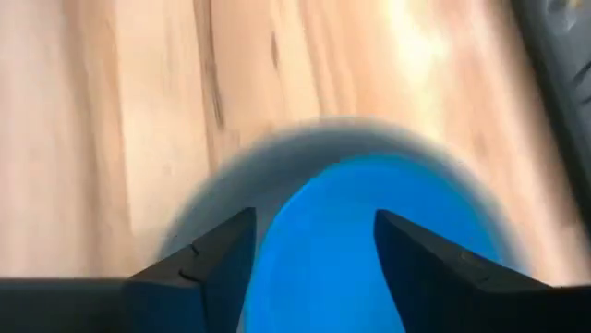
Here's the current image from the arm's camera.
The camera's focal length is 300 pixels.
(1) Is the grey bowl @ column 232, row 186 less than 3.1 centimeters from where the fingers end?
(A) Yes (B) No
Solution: (B)
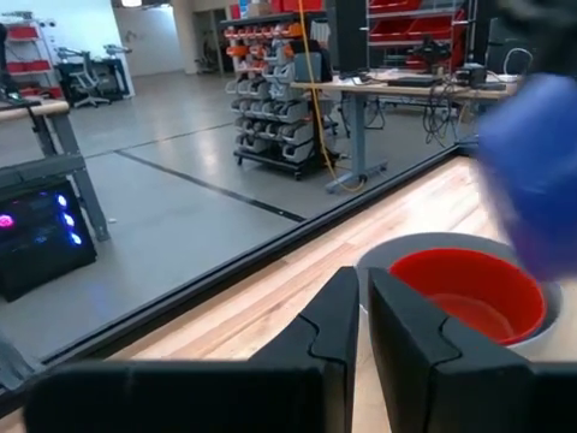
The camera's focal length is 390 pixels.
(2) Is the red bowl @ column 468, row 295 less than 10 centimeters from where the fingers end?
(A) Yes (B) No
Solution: (B)
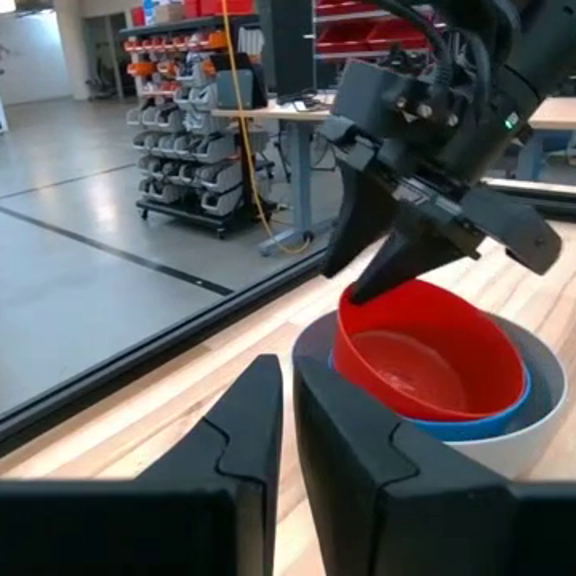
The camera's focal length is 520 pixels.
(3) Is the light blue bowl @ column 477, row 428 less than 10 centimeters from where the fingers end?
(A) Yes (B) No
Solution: (B)
